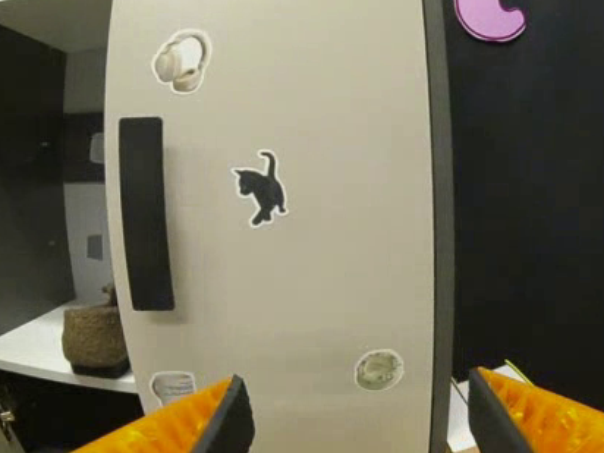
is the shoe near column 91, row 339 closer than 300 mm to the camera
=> No.
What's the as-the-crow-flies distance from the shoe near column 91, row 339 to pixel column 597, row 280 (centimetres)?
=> Approximately 93.1 cm.
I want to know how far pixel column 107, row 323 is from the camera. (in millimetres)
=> Approximately 434 mm.
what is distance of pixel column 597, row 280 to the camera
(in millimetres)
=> Approximately 846 mm.
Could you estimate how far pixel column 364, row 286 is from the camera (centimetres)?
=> Approximately 39.5 cm.
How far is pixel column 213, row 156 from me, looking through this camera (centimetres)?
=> Approximately 37.7 cm.
